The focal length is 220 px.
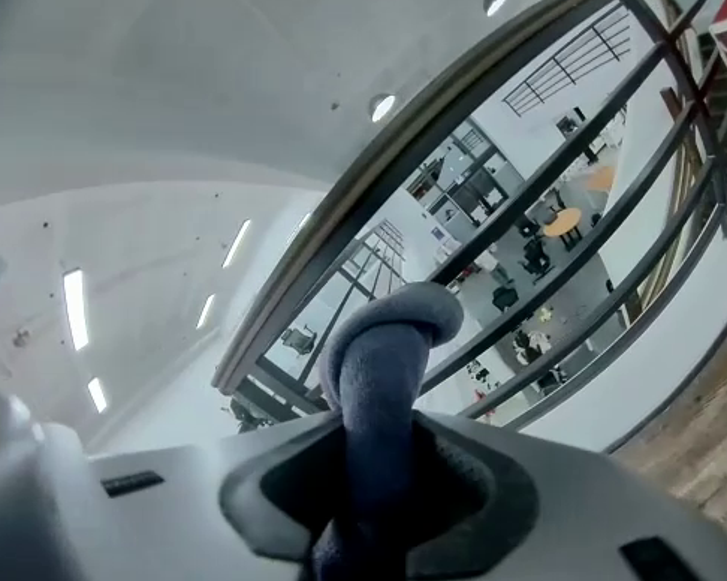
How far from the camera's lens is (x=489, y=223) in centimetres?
42.7

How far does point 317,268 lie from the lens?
0.515 m

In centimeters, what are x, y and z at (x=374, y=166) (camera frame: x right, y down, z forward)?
(2.0, -24.3, 41.7)

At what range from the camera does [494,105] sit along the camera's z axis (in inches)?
247.59

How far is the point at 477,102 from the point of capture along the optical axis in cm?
35.1

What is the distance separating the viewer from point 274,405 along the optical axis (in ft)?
2.376

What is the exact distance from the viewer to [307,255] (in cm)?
50.0

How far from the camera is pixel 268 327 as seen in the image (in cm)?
57.8

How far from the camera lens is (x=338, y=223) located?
0.469 meters

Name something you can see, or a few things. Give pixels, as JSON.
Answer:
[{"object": "cloth", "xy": [373, 387]}]
